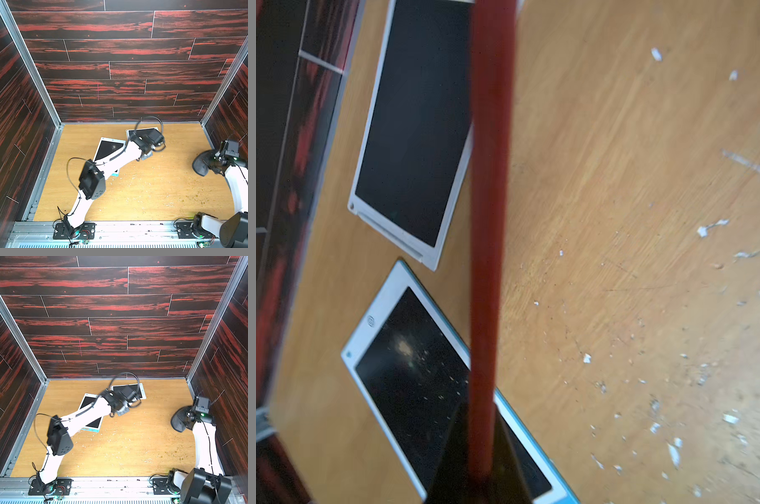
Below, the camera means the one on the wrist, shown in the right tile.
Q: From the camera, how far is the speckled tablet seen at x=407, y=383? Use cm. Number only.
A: 31
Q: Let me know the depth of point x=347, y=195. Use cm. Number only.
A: 33
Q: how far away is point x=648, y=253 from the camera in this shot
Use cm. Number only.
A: 21
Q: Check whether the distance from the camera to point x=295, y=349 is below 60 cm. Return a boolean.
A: True
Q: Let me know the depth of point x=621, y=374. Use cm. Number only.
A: 23
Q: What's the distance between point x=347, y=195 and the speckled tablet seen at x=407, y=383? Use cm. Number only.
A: 22
